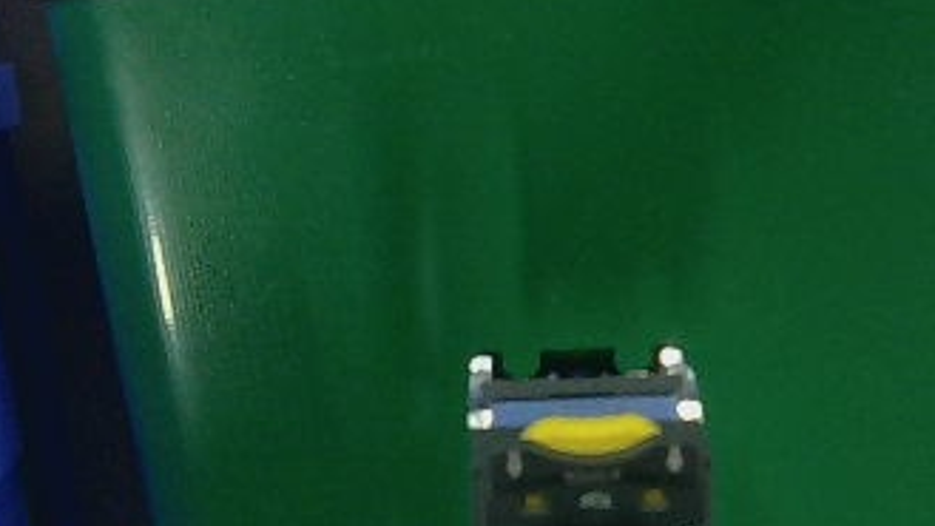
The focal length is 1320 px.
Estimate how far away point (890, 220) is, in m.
0.235
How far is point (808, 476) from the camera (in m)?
0.238
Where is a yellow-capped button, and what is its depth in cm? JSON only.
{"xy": [575, 436], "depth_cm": 16.1}
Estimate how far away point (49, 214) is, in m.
0.284
